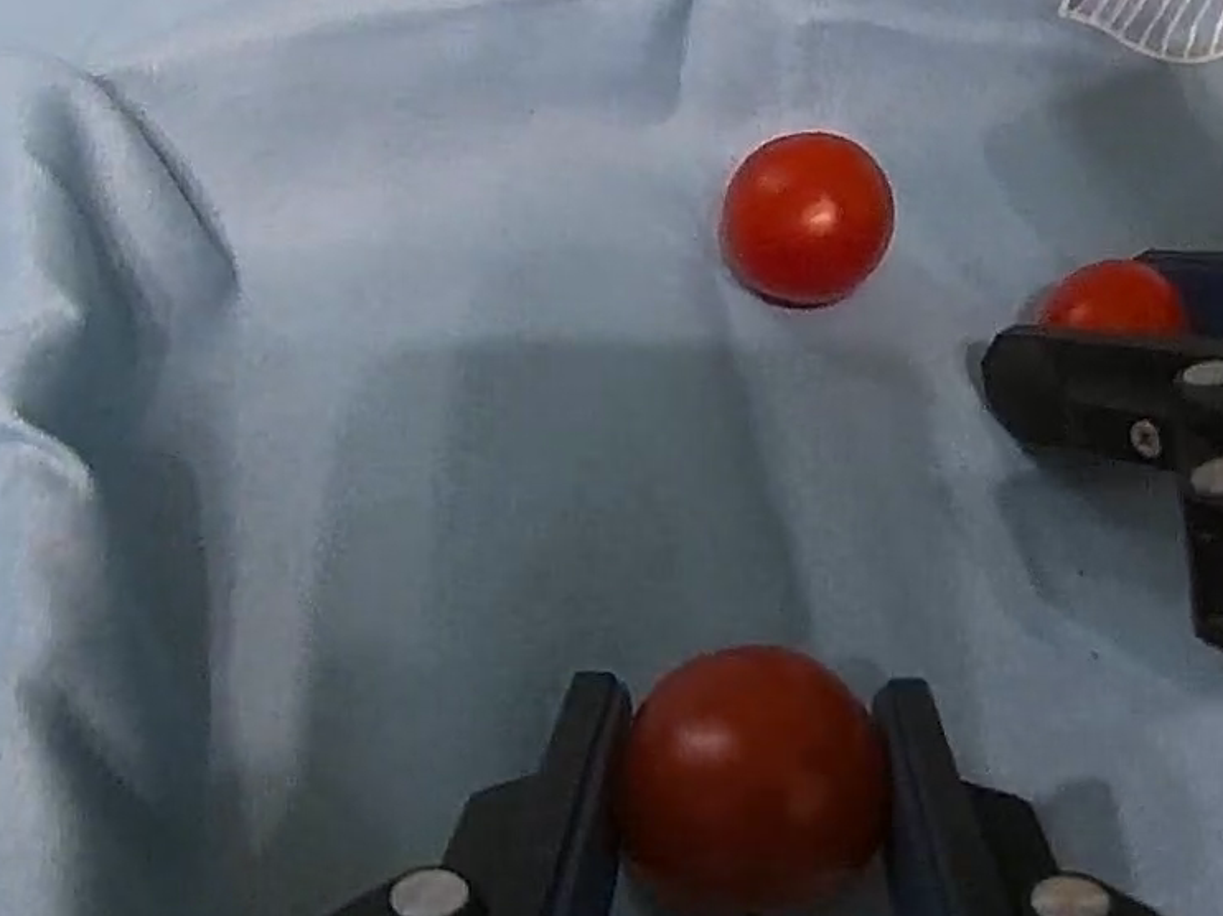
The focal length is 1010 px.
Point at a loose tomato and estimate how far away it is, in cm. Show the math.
Pixel: (808, 213)
Edge pixels: (805, 132), (805, 308)
Span in the image = 308 - 132 = 176 px
Real span ~ 2.8 cm
Depth = focal length * real span / span in the image = 1010 * 2.8 / 176 = 16.1 cm
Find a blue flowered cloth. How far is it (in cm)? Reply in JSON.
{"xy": [366, 4], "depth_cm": 14.7}
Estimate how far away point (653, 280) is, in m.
0.160
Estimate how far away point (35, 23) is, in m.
0.160
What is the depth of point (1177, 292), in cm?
15.9
